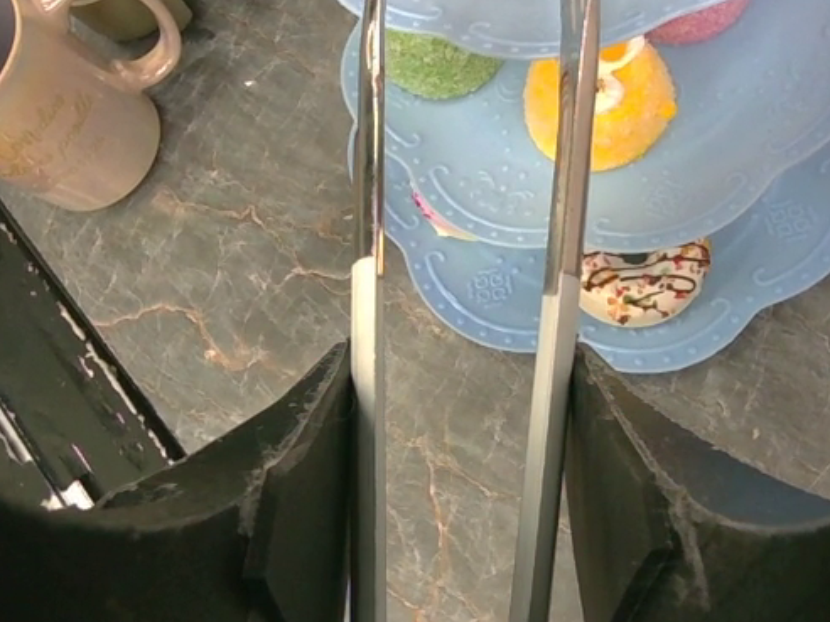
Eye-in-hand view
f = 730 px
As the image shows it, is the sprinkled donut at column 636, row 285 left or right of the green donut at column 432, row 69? right
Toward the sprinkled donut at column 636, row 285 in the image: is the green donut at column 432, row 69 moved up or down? down
